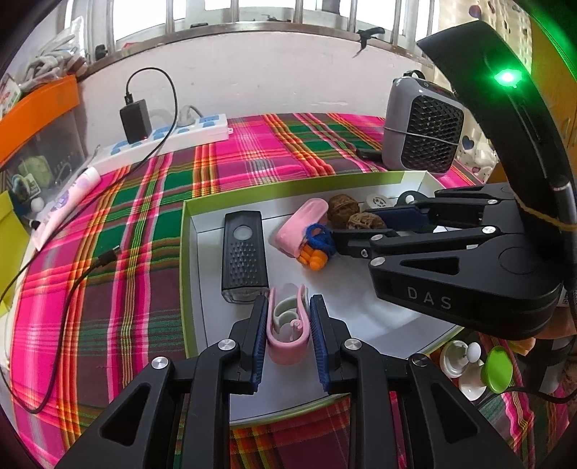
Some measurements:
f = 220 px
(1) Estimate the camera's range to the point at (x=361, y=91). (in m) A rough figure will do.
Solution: 0.45m
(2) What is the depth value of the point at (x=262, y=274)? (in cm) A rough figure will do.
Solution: 12cm
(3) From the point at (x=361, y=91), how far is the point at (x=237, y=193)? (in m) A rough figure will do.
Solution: 0.52m
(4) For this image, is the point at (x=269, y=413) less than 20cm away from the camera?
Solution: yes
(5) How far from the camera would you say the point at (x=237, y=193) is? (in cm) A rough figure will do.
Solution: 16cm
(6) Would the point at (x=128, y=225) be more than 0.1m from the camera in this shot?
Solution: yes
